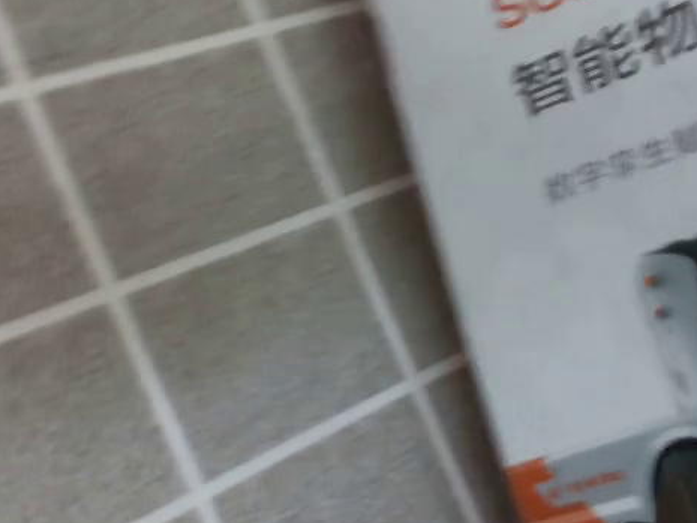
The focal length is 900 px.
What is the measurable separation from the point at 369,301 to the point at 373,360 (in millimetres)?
15

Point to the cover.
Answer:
(621, 207)

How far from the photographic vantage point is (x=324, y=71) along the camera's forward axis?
0.783ft

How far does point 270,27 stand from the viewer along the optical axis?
0.23m

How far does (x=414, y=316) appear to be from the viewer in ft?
0.76

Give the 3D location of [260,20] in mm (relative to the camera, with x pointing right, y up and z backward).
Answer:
(-22, 62, -235)

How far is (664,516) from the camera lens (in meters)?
0.11

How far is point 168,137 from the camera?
21.7 cm

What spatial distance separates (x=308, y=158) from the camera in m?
0.23

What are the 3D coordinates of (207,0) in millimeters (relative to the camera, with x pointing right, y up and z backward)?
(-35, 65, -229)

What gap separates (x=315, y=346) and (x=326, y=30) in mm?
86

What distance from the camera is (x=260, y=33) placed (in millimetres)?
233

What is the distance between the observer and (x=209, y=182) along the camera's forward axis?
21.6cm

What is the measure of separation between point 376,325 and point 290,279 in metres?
0.03
